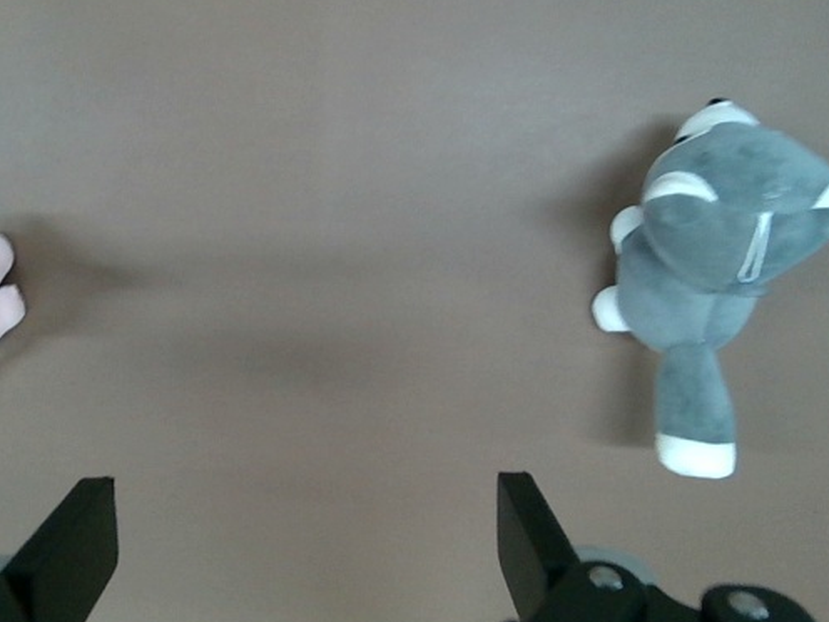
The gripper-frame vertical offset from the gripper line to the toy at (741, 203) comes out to 60 mm up.
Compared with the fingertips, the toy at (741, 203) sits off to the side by 262 mm to the right.
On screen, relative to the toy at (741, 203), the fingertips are lower.
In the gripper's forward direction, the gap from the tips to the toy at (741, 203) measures 251 mm.
